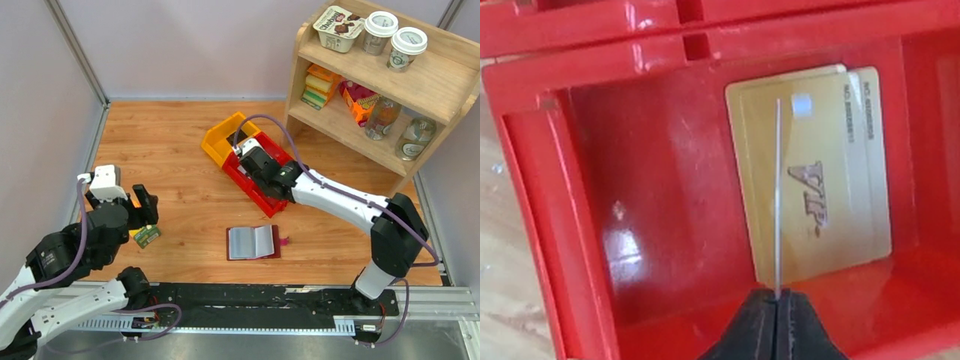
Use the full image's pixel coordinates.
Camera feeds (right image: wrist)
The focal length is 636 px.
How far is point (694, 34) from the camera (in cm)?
16.7
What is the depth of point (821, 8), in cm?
18.1
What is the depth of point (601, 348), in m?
0.214
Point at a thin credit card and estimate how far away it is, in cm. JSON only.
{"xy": [784, 198], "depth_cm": 26.8}
